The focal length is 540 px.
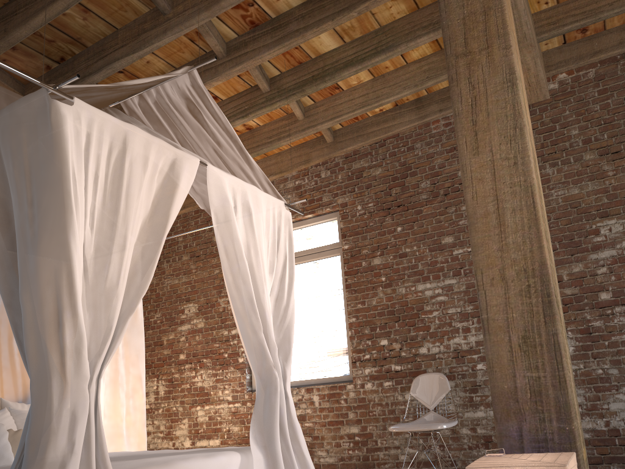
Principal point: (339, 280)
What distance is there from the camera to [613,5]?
4026 mm

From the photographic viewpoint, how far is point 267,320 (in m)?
3.29

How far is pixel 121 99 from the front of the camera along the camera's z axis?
336cm

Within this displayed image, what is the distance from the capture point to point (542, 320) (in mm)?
2051

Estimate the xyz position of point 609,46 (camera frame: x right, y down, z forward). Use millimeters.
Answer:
(2280, -1990, 4561)

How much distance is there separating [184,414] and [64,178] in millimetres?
4521

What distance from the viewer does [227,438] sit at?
5858mm

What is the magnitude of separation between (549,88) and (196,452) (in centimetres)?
417

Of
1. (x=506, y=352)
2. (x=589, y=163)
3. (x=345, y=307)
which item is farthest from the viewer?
(x=345, y=307)

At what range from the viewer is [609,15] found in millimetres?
4067

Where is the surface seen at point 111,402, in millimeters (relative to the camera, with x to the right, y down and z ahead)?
(-1807, 964, 4290)

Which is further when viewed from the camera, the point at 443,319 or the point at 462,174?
the point at 443,319

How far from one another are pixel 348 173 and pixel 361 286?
1.22 metres

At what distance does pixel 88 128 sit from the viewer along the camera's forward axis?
2.35m

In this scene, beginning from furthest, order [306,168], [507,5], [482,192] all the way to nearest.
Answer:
[306,168] > [507,5] > [482,192]

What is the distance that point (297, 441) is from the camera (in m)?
3.33

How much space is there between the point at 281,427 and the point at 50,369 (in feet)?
5.01

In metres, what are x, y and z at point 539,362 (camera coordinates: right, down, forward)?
(0.76, 0.31, 2.03)

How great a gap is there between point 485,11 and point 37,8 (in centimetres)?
280

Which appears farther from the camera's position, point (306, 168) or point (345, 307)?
point (306, 168)

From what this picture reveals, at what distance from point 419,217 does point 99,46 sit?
10.0 ft

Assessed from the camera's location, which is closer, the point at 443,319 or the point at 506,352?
the point at 506,352

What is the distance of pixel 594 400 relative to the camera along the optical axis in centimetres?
426
